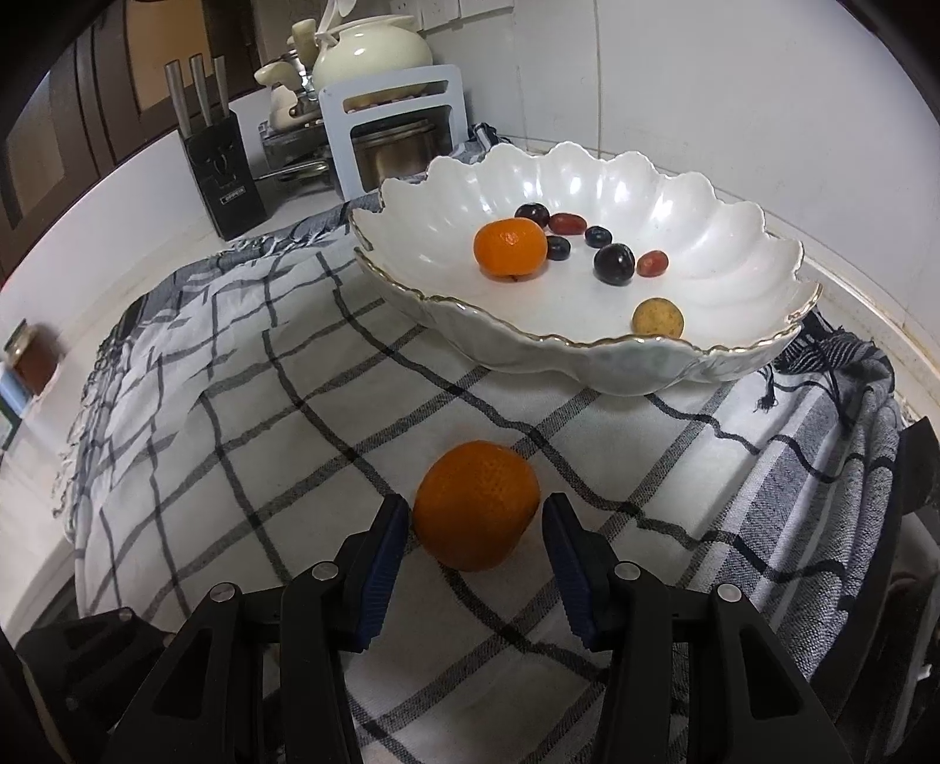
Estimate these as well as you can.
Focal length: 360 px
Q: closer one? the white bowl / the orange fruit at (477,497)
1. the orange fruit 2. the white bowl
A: 1
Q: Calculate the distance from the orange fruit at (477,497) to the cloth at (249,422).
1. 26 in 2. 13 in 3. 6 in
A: 3
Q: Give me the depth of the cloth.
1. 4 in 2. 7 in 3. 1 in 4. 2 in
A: 2
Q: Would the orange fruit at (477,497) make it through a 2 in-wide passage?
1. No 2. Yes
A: 2
